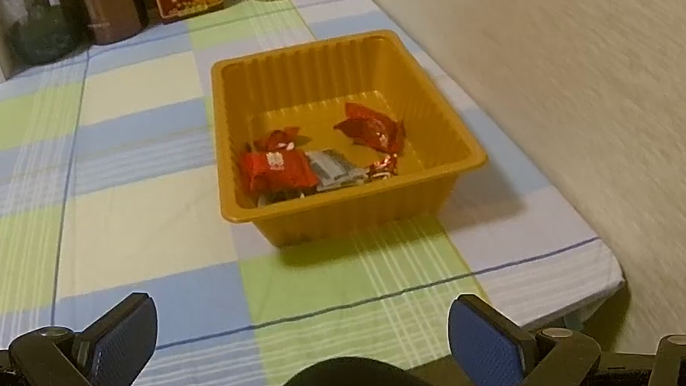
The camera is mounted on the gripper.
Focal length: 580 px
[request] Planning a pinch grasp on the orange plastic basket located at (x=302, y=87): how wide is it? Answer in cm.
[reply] 21.6 cm
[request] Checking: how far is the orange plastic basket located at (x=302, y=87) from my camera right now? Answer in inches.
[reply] 25.8 in
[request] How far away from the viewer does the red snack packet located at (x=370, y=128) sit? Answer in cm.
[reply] 57.1 cm
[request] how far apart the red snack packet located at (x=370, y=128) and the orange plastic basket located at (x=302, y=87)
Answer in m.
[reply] 0.120 m
